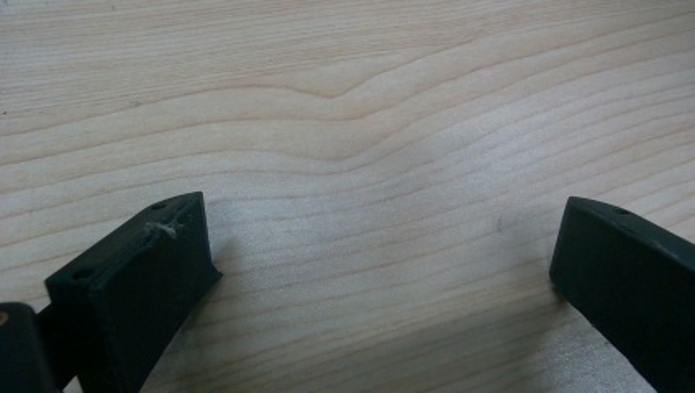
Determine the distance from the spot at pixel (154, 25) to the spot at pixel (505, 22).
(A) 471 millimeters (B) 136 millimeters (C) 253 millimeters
(B)
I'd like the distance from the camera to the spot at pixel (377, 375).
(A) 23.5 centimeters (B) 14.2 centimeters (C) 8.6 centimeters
(C)
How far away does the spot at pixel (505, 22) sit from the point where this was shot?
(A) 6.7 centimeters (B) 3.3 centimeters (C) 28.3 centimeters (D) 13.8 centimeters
(D)
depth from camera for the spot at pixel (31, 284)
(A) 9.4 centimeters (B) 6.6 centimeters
(A)
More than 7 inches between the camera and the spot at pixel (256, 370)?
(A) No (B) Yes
(A)
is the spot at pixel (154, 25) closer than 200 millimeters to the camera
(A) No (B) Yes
(B)
